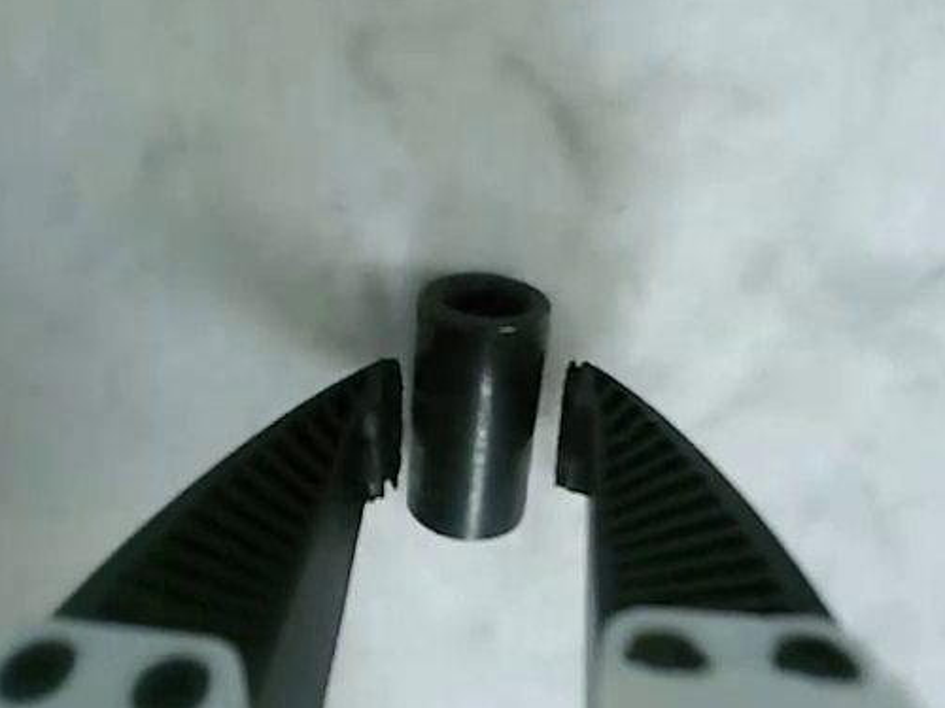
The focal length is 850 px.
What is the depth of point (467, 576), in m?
0.157
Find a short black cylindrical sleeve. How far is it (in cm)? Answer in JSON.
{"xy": [479, 357], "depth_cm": 12.5}
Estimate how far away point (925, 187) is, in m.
0.121
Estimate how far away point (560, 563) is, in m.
0.156
